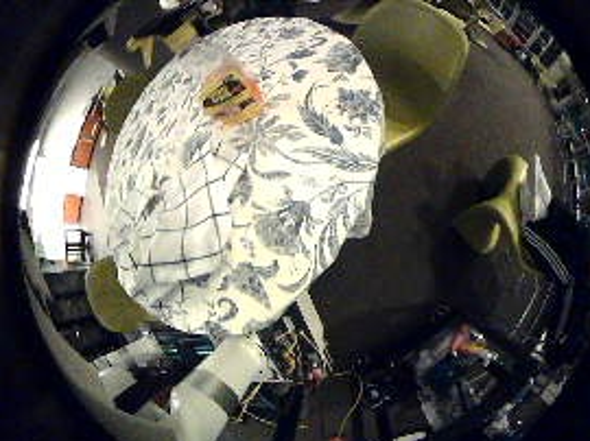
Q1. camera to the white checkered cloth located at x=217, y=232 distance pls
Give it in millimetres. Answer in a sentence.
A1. It's about 213 mm away.

